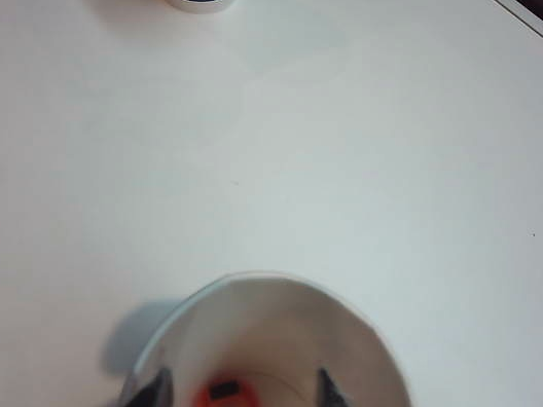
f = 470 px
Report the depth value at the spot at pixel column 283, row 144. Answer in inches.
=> 10.2 inches
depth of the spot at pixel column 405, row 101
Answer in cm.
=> 28.6 centimeters
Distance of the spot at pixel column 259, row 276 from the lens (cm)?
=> 12.8 centimeters
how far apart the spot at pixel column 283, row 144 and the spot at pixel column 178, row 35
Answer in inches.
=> 4.1 inches
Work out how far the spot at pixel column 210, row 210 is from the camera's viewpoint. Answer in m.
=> 0.234 meters
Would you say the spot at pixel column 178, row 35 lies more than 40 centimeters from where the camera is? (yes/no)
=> no
